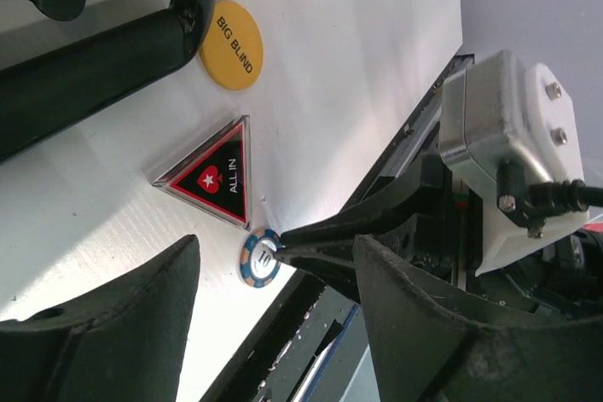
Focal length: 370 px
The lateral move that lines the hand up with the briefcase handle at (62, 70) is 73 mm left.
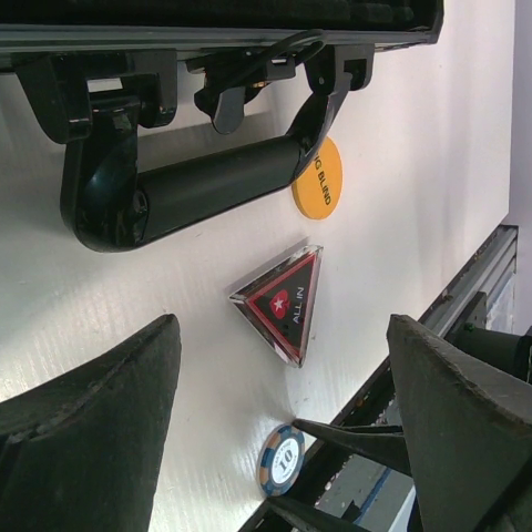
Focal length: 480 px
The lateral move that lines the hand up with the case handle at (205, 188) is 29 mm left.
